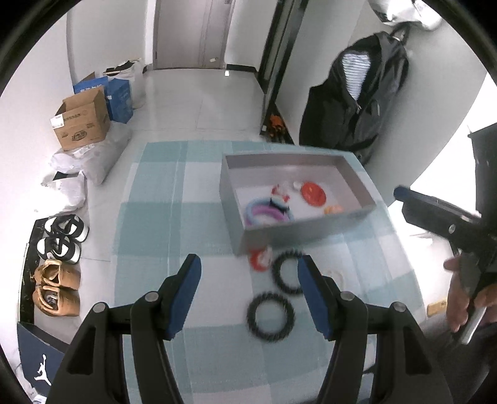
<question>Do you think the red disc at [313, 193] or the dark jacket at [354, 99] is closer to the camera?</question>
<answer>The red disc is nearer the lens.</answer>
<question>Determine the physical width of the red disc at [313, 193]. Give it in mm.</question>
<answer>45 millimeters wide.</answer>
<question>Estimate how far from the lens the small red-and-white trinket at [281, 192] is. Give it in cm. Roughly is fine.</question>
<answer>It's roughly 27 centimeters from the lens.</answer>
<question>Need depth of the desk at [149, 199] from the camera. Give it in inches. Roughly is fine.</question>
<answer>Depth: 9 inches.</answer>
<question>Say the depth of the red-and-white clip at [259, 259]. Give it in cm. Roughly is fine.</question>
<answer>20 centimeters from the camera.</answer>
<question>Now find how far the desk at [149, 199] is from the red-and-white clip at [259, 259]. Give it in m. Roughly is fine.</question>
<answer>I'd say 0.16 meters.</answer>
